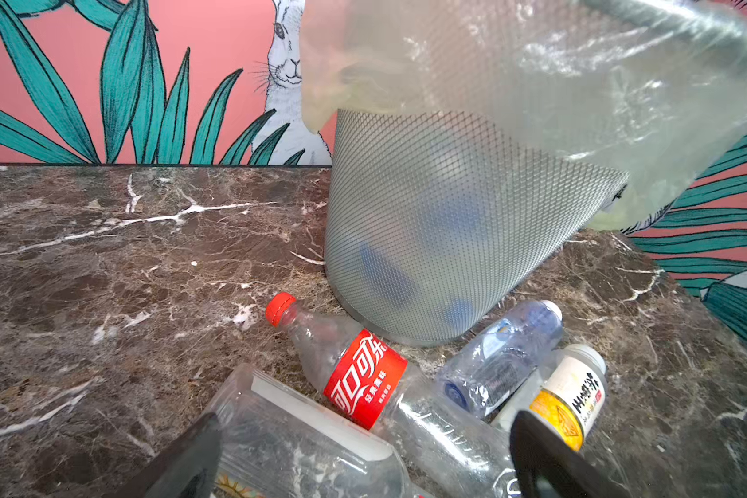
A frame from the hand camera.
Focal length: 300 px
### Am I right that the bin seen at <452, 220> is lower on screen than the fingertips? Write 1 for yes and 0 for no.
0

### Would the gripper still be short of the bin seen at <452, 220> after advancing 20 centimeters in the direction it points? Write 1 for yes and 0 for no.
0

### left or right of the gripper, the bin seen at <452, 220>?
right

